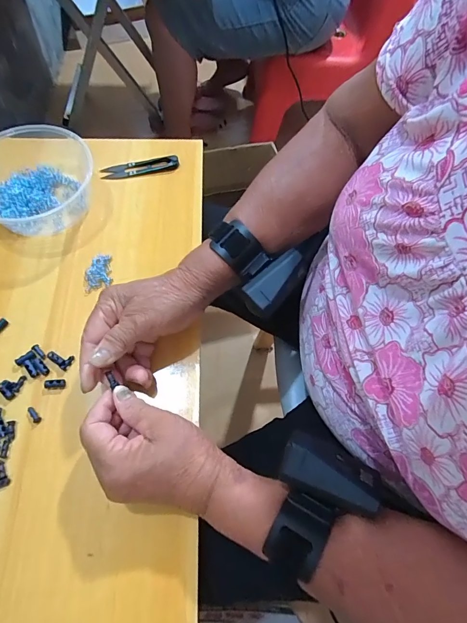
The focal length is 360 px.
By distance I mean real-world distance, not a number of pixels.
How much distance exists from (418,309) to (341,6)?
982 mm

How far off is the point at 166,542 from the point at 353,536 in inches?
6.30

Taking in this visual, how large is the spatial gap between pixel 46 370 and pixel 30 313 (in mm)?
73

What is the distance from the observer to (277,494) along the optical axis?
10.49 inches

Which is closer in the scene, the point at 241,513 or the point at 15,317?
the point at 241,513

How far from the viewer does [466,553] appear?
21.4 centimetres

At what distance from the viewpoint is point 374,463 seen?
30.9cm

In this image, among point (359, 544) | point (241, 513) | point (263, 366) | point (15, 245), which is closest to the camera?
point (359, 544)

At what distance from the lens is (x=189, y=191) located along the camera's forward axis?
465mm

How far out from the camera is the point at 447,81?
20.8 cm

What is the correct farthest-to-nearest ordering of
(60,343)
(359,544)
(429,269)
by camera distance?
(60,343)
(359,544)
(429,269)

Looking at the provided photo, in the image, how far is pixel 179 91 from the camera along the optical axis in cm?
105.7

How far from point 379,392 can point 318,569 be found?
124 mm

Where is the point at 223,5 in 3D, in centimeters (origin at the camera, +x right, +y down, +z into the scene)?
(-2.4, -70.4, 81.7)

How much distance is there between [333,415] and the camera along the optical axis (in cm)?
33.2

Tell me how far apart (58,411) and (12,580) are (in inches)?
5.27

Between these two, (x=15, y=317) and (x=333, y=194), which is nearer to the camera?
(x=333, y=194)

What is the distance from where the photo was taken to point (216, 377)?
0.867m

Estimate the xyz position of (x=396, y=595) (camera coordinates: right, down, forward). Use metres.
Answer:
(0.098, 0.170, 0.214)

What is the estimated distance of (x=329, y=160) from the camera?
32.0 centimetres

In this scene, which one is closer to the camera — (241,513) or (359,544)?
(359,544)

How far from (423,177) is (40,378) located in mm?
367

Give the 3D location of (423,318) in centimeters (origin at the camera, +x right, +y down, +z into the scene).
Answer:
(11.9, 0.5, 22.4)
